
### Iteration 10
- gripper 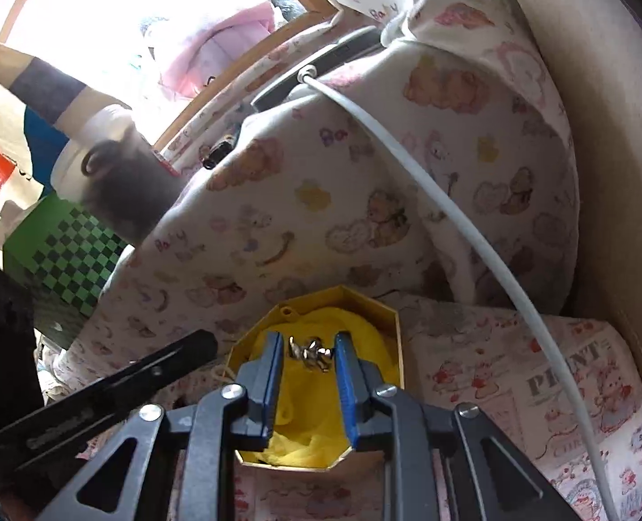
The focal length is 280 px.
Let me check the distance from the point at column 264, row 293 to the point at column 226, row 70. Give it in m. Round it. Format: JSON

{"estimate_m": 0.24}

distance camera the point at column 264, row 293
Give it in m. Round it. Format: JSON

{"estimate_m": 0.21}

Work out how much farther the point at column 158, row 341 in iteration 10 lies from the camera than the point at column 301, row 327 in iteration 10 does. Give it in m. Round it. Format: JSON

{"estimate_m": 0.07}

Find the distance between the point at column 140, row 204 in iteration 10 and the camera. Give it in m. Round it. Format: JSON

{"estimate_m": 0.18}


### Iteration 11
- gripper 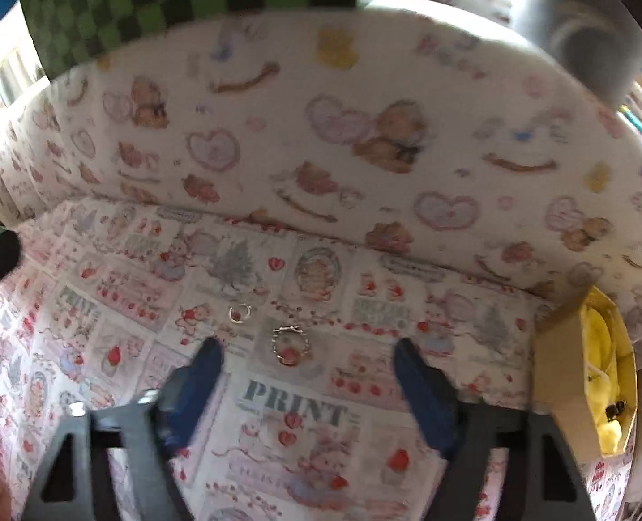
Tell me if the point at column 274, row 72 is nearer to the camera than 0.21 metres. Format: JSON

{"estimate": true}

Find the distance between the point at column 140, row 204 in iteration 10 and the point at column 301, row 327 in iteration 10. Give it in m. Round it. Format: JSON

{"estimate_m": 0.16}


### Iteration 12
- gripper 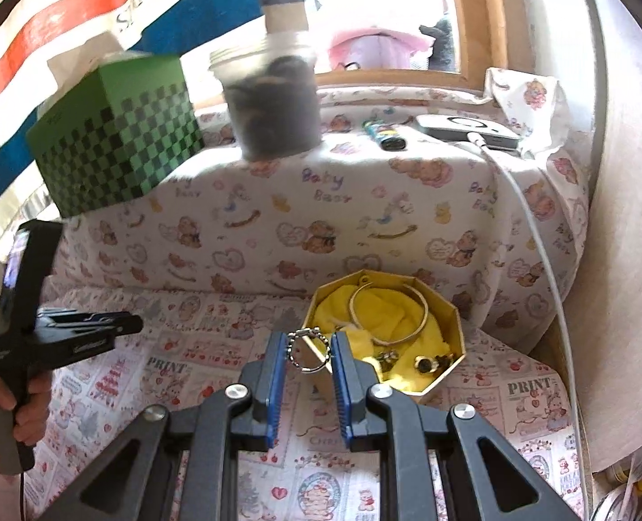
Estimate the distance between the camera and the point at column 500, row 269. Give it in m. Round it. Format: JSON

{"estimate_m": 0.20}


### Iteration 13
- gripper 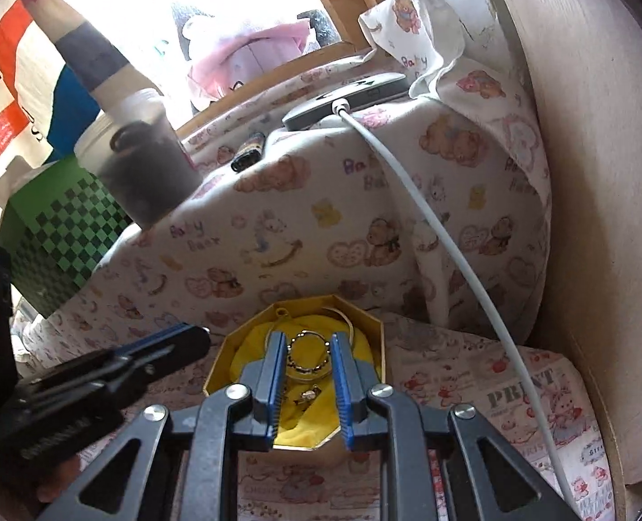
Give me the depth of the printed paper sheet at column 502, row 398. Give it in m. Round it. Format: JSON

{"estimate_m": 0.14}

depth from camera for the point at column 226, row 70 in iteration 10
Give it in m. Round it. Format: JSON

{"estimate_m": 0.23}

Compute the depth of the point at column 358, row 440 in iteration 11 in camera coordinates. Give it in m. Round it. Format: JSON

{"estimate_m": 0.12}

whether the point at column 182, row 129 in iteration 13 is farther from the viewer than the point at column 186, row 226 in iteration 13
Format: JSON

{"estimate": true}

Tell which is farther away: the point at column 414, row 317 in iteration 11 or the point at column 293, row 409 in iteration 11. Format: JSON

{"estimate": "point at column 414, row 317 in iteration 11"}

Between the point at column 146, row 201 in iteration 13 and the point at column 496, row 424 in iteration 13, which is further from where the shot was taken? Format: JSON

{"estimate": "point at column 146, row 201 in iteration 13"}

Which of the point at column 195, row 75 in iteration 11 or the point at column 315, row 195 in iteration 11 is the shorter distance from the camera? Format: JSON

{"estimate": "point at column 195, row 75 in iteration 11"}

